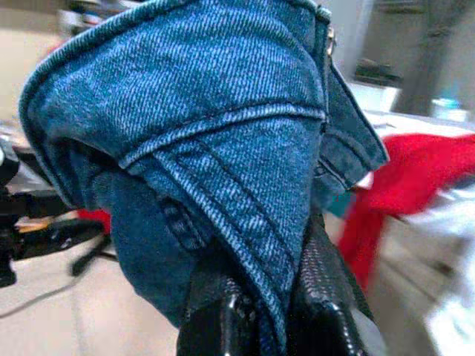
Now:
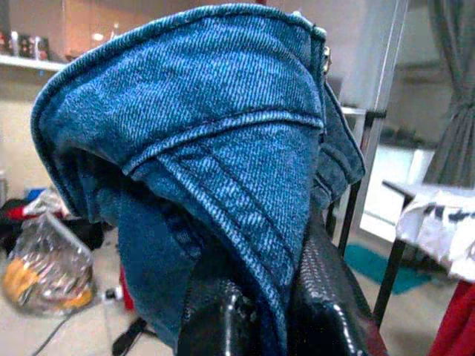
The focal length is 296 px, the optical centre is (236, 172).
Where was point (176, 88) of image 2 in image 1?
moved
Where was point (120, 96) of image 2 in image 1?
moved
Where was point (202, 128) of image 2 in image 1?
moved
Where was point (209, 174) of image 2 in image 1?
moved
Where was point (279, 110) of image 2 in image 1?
moved
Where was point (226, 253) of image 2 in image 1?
on the gripper
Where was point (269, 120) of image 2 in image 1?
moved
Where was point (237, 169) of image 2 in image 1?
moved
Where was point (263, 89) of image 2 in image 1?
moved
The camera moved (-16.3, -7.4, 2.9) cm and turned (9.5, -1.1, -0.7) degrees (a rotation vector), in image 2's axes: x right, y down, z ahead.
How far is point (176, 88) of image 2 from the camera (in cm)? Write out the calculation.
Match in image 1: it moved, so can't triangulate
Estimated depth ≈ 6.9 cm
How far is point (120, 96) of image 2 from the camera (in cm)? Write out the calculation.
Match in image 1: it moved, so can't triangulate
Estimated depth ≈ 7.0 cm
